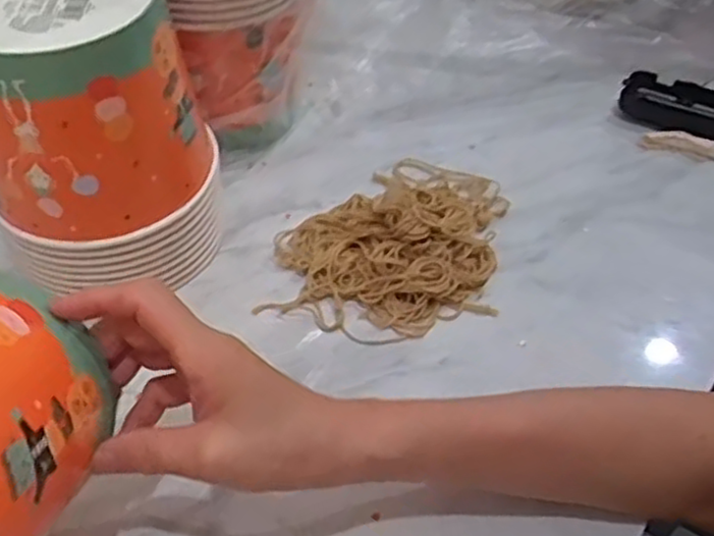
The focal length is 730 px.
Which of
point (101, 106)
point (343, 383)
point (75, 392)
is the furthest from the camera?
point (343, 383)

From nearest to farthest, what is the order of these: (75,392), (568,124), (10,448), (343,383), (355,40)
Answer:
1. (10,448)
2. (75,392)
3. (343,383)
4. (568,124)
5. (355,40)

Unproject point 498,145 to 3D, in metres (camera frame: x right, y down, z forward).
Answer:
(0.124, -0.107, 0.638)

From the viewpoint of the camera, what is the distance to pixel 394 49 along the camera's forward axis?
0.716 meters

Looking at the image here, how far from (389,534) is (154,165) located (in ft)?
0.883

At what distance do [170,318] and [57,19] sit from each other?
212mm

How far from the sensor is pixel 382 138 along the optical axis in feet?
2.176

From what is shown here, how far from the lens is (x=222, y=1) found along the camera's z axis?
51.7 cm

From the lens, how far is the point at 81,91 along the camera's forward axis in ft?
1.342

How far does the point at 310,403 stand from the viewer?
0.358 m

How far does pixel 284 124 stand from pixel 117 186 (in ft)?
0.722

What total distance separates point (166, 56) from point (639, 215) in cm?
38.8

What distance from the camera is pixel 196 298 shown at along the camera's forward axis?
20.56 inches

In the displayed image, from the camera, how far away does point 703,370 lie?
19.74 inches

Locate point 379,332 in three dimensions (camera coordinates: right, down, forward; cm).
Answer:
(1.6, 4.6, 51.4)

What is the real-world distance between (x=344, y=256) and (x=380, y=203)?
4.7cm

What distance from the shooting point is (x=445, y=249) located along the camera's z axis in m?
0.528

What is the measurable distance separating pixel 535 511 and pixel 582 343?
0.134 metres

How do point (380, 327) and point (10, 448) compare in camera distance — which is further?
point (380, 327)

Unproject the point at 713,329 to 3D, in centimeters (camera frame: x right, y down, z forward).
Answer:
(25.4, 4.4, 52.4)

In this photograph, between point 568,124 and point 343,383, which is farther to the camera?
point 568,124

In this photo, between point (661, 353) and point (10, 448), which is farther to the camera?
point (661, 353)

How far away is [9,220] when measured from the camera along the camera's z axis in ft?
1.558
